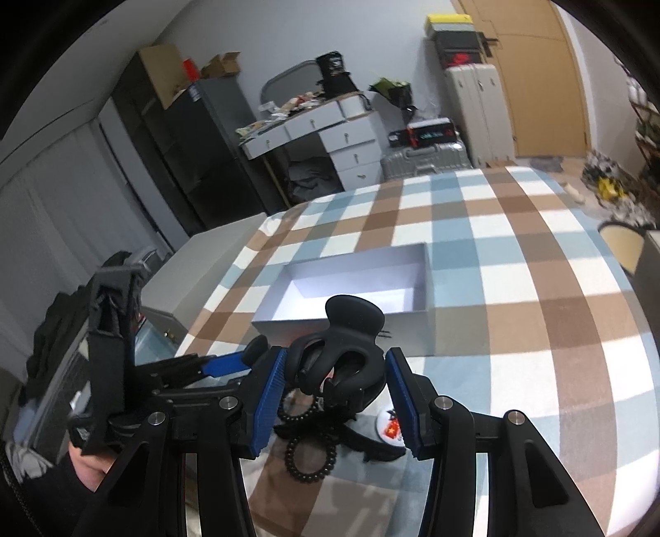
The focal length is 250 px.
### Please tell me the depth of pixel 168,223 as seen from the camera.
I'd say 247.5 cm.

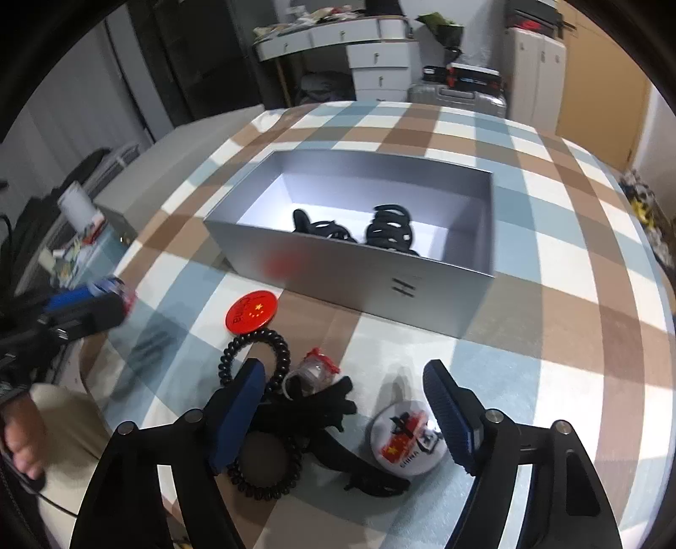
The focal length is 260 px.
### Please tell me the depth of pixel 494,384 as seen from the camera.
I'd say 13.0 cm.

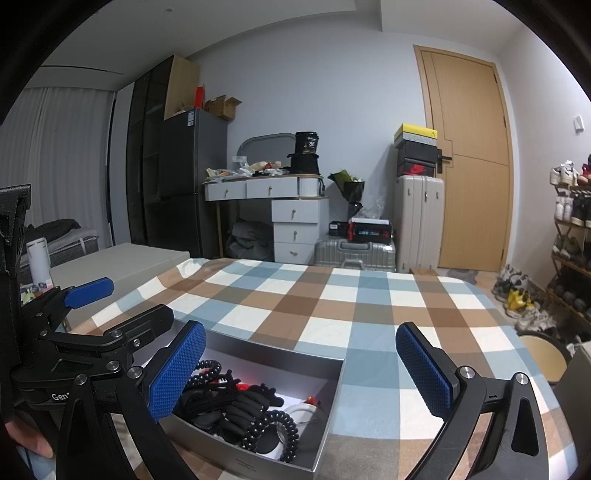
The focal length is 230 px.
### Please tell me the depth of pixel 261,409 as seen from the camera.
I'd say 13.6 cm.

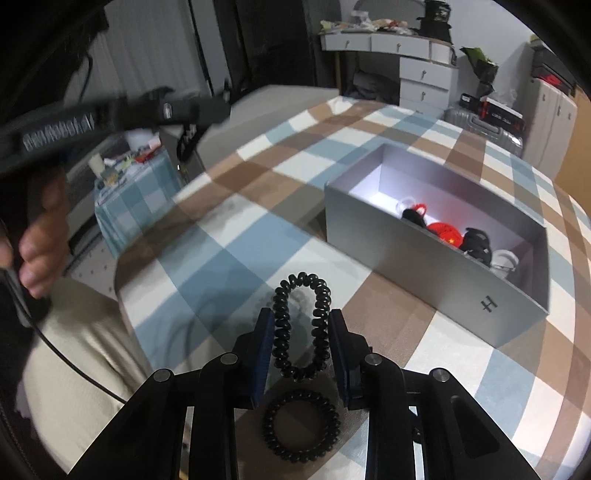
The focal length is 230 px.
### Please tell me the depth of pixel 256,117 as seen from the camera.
I'd say 33.8 cm.

